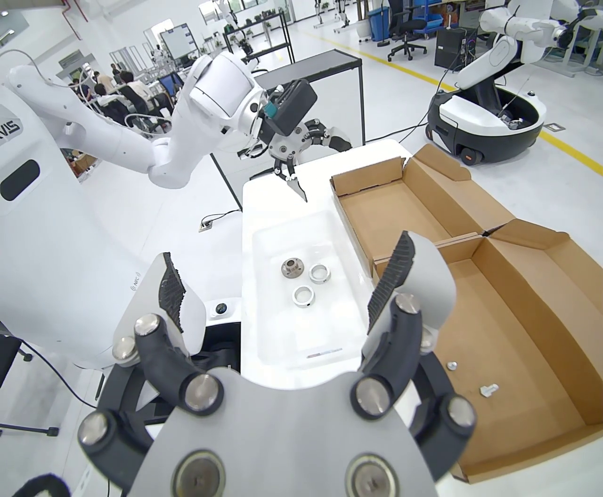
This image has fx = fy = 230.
how about the surface at (x=386, y=179), is it farther than 60 in from the camera
Options: No | Yes
=> No
Looking at this photo, what's the depth of the surface at (x=291, y=123)?
Options: 12 in | 6 in
=> 12 in
Say how far the surface at (x=291, y=123) is from the surface at (x=155, y=41).
Options: 544 in | 261 in
=> 261 in
What distance is the surface at (x=155, y=41) from the camera at?
Options: 181 in | 397 in
=> 181 in
distance camera the surface at (x=302, y=340)
Options: 34 in | 17 in
=> 17 in
Let me know the depth of the surface at (x=481, y=176).
Options: 116 in | 60 in
=> 60 in
What depth would a depth sensor at the camera report for the surface at (x=219, y=28)?
Options: 184 in | 299 in
=> 184 in
I'm wondering how far the surface at (x=219, y=28) is from the surface at (x=386, y=179).
Options: 345 in | 679 in | 246 in | 484 in
=> 246 in
